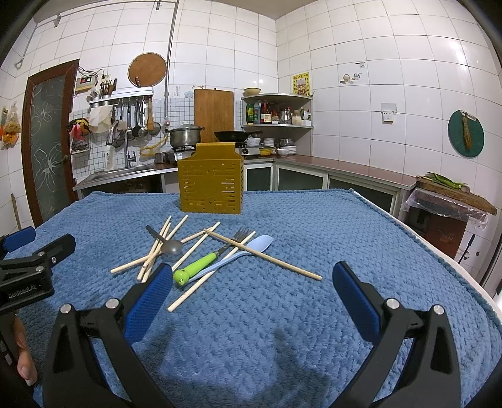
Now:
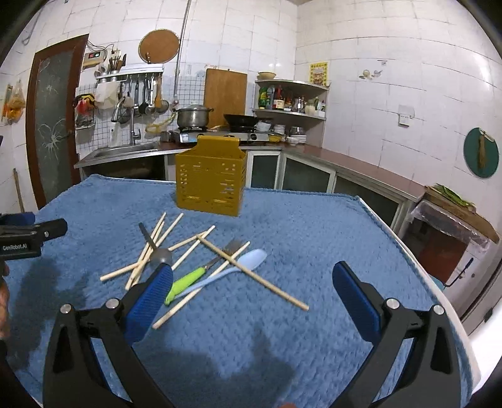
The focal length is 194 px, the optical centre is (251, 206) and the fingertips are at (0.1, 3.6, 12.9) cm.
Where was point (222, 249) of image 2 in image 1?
[230, 238]
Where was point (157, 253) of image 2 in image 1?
[167, 245]
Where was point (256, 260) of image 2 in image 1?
[264, 244]
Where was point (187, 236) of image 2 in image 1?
[194, 232]
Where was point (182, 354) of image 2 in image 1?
[201, 332]
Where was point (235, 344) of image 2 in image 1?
[255, 317]
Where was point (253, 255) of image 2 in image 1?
[260, 240]
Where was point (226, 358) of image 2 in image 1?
[247, 331]
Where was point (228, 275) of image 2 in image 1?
[239, 258]
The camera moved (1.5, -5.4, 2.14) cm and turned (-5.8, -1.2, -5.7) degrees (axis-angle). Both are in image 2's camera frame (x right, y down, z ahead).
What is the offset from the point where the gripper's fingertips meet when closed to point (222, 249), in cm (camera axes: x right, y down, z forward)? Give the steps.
In image 1: (230, 238)
Lens distortion: small
With the camera's turn undone = (230, 238) rotated by (5.8, 1.2, 5.7) degrees = (232, 216)
Parallax in y = 216 - 249 = -33 px
Pixels from centre = 216 - 206 = 10 px
Depth = (focal length · move down - pixels from centre · move ahead) / parallax = (194 · (-5.4) - 10 · 2.14) / (-33) = (-1047.6 - 21.4) / (-33) = -1069 / (-33) = 32.4 cm
Right of the camera ≈ -5.1 cm
Down from the camera ≈ 7.3 cm
Offset = (right, down, depth) - fingertips = (-5.1, 7.3, 32.4) - (0.1, 3.6, 12.9) = (-5.2, 3.7, 19.5) cm
Between the fingers? no
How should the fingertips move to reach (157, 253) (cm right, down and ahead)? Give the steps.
In image 1: (167, 245)
Lens distortion: too large to triangulate
Depth by eye ≈ 26.6 cm
Right of the camera ≈ -14.6 cm
Down from the camera ≈ 7.2 cm
Offset = (right, down, depth) - fingertips = (-14.6, 7.2, 26.6) - (0.1, 3.6, 12.9) = (-14.7, 3.6, 13.7) cm
Between the fingers? no
